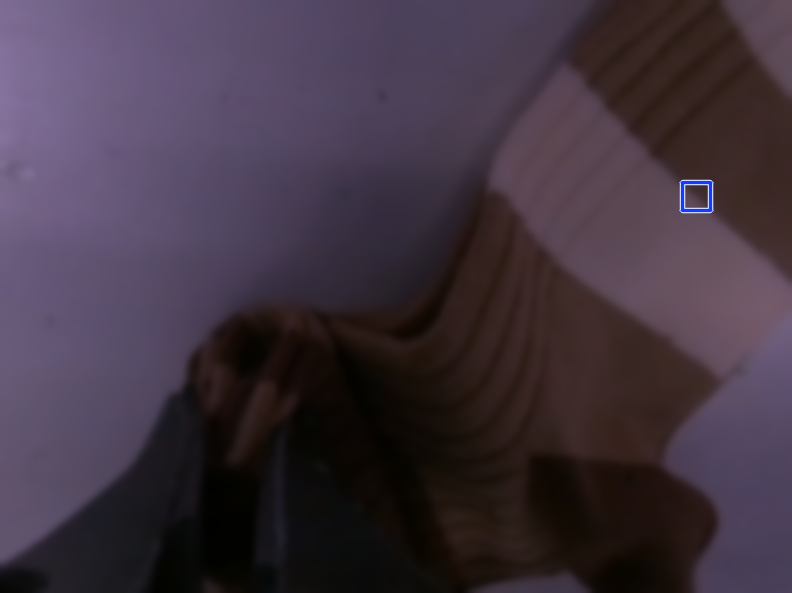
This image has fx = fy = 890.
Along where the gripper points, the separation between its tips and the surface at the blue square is 36 millimetres.
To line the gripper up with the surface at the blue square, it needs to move 79 millimetres to the right.
